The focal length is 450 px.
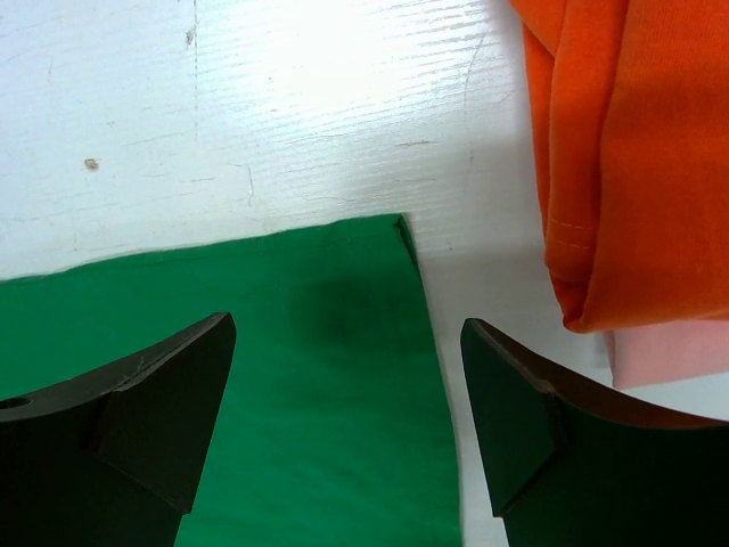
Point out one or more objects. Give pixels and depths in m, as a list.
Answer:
- pale pink t-shirt (666,353): 0.154 m
- folded orange t-shirt (638,171): 0.109 m
- green t-shirt (285,399): 0.223 m

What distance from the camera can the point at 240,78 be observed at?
17.5cm

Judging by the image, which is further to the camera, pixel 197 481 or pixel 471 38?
pixel 471 38

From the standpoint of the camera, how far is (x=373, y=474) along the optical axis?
0.228m

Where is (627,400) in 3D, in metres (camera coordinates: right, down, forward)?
(0.048, 0.022, 0.082)

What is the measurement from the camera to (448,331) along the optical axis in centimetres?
19.5

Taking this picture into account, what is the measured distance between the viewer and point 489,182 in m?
0.171

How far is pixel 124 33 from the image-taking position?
178 mm

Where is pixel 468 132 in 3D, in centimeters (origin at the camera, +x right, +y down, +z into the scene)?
(3.9, -5.5, 16.6)

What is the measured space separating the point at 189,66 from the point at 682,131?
0.559 ft

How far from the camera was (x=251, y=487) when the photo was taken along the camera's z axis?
0.248 m

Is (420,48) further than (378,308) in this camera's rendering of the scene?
No

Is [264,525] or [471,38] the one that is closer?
[471,38]

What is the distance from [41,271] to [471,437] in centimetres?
23.0

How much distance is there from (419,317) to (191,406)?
4.15 inches

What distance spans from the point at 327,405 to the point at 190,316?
0.080 metres

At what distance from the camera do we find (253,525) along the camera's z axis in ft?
0.845

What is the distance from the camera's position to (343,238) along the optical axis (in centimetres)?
18.9
